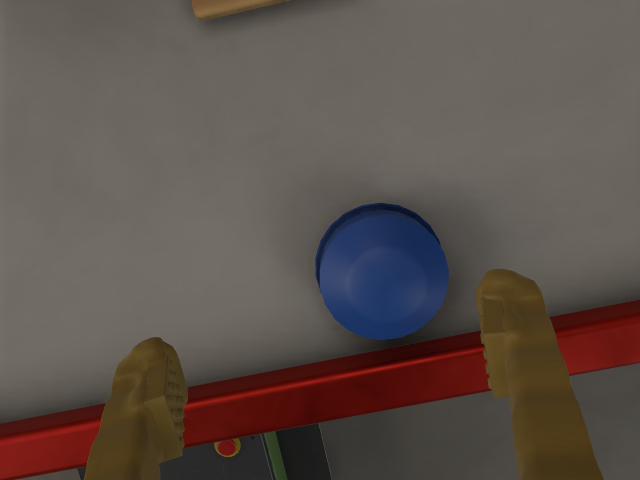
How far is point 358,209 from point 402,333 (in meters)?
0.073

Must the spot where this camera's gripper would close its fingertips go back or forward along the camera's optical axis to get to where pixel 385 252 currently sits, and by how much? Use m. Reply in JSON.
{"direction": "forward", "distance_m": 0.093}

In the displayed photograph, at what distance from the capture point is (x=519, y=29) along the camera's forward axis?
0.277 m

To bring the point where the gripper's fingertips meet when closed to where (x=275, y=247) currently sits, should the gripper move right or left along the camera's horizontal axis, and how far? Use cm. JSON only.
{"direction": "left", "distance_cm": 2.9}

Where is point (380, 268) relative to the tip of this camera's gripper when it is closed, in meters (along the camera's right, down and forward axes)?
(0.028, -0.018, 0.094)

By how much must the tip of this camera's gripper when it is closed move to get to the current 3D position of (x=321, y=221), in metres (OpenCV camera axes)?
(-0.002, -0.043, 0.130)

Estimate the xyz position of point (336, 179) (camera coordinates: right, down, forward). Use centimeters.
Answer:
(0.9, -3.4, 29.5)

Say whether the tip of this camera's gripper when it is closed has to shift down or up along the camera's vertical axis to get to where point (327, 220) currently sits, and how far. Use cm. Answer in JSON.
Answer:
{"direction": "up", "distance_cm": 4.4}

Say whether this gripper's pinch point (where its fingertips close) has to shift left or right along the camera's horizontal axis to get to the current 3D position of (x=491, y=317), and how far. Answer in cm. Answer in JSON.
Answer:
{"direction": "right", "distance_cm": 4.3}

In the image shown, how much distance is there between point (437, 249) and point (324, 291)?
6.4 cm

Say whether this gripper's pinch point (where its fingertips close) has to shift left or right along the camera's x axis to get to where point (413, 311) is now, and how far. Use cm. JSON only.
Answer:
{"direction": "right", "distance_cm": 4.6}

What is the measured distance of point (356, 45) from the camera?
280 mm

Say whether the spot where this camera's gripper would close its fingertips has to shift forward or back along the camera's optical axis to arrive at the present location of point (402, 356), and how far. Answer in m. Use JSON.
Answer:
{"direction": "forward", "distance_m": 0.127}

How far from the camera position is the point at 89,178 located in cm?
29.7

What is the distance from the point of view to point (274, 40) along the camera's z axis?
0.919 ft

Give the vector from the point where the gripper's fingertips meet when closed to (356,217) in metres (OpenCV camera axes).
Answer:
(0.017, -0.045, 0.117)

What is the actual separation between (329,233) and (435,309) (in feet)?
0.236

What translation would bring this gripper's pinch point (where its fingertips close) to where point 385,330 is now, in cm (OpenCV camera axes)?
(3.2, 1.6, 10.8)

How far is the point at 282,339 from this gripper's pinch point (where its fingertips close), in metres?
0.151

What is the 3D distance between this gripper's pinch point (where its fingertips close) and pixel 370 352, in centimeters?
14.8
